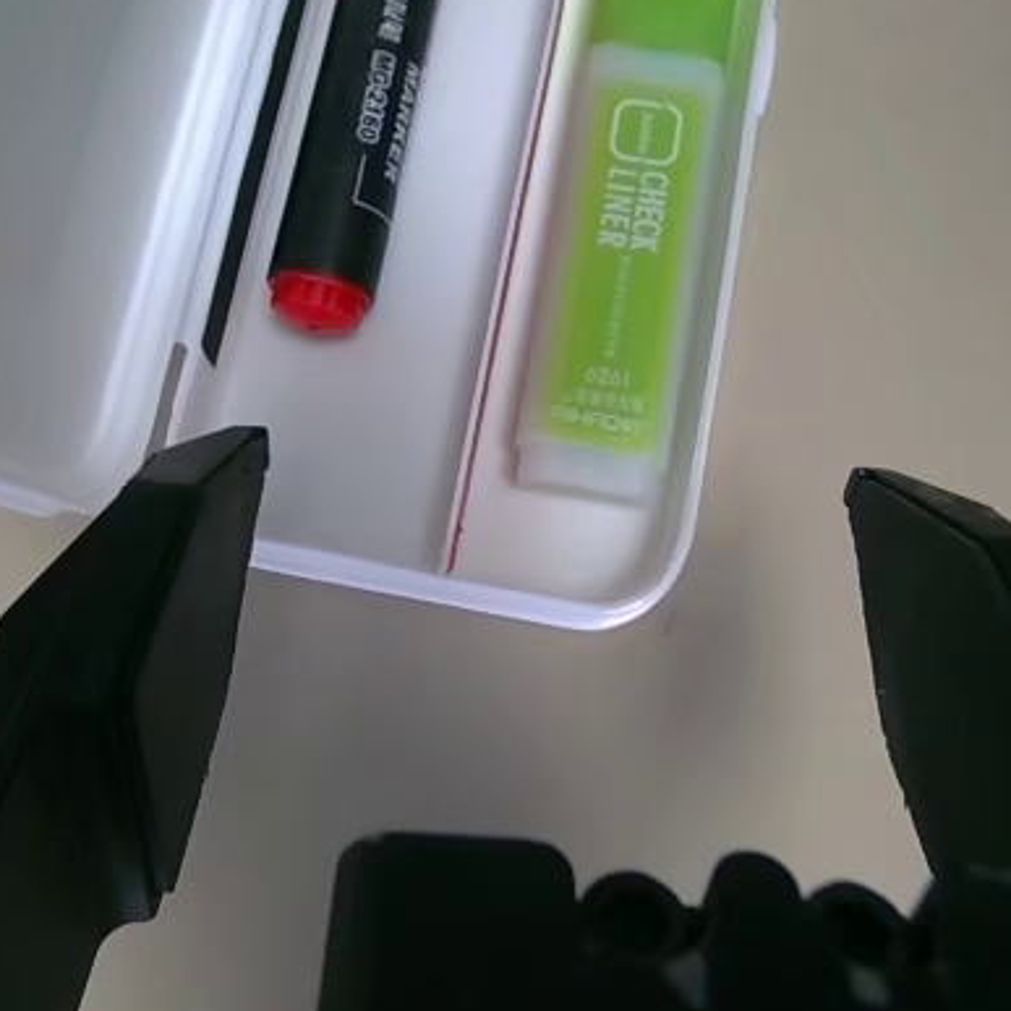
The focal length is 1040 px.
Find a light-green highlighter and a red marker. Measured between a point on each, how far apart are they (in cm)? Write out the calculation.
Light-green highlighter: at (602, 403), depth: about 16.4 cm
Red marker: at (346, 184), depth: about 16.9 cm
Difference in the image plane: about 5.5 cm
Depth difference = 16.9 - 16.4 = 0.5 cm
Total distance = sqrt(difference in the image plane^2 + depth difference^2) = sqrt(5.5^2 + 0.5^2) = 5.5 cm
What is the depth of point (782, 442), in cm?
17.2
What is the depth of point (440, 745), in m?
0.162
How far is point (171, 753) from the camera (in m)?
0.088
